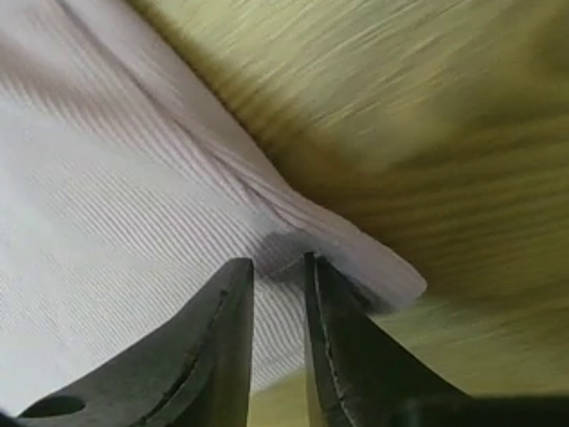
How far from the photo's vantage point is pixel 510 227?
0.426ft

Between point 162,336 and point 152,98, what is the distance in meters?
0.058

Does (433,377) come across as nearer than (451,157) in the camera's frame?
Yes

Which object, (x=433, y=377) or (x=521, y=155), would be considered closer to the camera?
(x=433, y=377)

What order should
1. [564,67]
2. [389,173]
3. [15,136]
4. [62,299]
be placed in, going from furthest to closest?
[62,299] → [15,136] → [389,173] → [564,67]

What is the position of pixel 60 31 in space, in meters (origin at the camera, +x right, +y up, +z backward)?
(-0.046, 0.037, -0.144)

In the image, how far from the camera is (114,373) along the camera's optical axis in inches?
3.49

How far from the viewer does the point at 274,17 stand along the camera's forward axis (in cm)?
12.8

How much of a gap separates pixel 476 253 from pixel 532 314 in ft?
0.054

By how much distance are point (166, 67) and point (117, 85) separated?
0.011 metres

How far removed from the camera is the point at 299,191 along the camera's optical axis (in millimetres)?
145

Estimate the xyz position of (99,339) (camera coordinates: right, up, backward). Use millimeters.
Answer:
(-49, -33, -192)

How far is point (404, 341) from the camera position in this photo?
0.153 metres

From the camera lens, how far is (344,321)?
0.106 metres

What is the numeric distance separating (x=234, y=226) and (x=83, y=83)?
0.140 ft

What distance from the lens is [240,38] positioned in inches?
5.25

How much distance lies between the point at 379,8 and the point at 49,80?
0.236ft

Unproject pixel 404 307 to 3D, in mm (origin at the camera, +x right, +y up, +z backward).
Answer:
(25, -19, -146)

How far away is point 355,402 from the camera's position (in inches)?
2.98

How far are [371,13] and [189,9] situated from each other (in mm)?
36

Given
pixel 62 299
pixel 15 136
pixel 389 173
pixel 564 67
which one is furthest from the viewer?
pixel 62 299

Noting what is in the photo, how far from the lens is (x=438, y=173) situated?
0.130 meters
